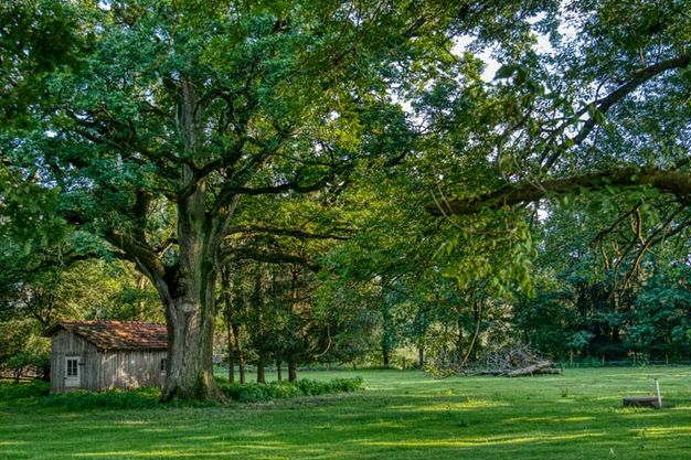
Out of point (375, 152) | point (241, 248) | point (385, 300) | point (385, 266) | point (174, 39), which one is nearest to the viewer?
point (385, 266)

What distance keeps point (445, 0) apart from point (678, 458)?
464 centimetres

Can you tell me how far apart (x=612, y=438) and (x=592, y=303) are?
293cm

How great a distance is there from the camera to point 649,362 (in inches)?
244

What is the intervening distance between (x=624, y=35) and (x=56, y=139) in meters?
7.91

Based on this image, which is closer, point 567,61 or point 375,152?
point 567,61

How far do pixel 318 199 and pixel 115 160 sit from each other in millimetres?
4326

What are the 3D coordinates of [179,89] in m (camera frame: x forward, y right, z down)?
(12.03, -2.88, -2.43)

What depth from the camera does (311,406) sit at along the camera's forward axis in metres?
14.8

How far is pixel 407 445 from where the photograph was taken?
8.56 m

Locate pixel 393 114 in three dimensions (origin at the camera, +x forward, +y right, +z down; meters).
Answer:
(7.06, 0.47, -1.16)

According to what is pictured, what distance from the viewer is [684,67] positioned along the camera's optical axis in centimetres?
506

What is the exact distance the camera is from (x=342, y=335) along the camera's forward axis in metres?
15.6

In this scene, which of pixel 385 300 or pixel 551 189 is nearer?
pixel 551 189

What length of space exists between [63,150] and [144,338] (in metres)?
11.0

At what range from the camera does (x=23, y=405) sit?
15.0 meters

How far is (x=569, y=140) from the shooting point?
348 centimetres

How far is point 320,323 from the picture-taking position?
1876 centimetres

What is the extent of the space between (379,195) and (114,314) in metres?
16.1

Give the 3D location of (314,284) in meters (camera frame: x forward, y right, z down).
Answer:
(18.26, -0.83, 1.41)

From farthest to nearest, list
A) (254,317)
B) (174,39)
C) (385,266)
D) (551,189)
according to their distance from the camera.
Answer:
(254,317), (174,39), (385,266), (551,189)

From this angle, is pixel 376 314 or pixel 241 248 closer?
pixel 376 314

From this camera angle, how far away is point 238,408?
45.6 ft
